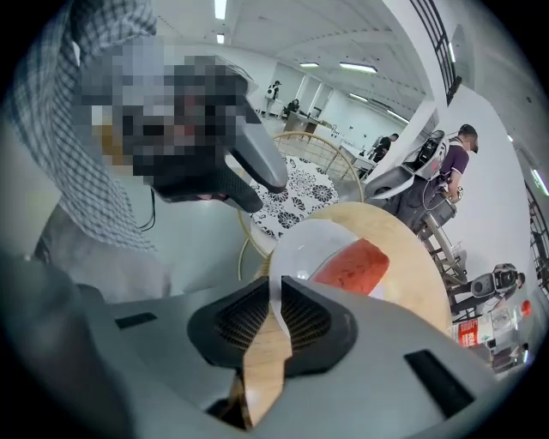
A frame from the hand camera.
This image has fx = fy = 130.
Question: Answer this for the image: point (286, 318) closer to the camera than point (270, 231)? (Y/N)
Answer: Y

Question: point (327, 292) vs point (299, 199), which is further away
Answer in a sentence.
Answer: Between point (327, 292) and point (299, 199), the one lying at greater depth is point (299, 199).

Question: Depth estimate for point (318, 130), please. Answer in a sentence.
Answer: Looking through the camera, point (318, 130) is about 357.9 cm away.

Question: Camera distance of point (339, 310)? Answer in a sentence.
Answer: The picture puts point (339, 310) at a depth of 5.3 cm.

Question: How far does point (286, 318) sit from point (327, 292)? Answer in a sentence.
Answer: The actual distance between point (327, 292) and point (286, 318) is close to 4.9 cm.

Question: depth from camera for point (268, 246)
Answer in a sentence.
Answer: The camera is separated from point (268, 246) by 38.9 cm.

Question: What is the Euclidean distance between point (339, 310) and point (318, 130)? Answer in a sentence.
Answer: Point (318, 130) lies at a distance from point (339, 310) of about 465.8 cm.

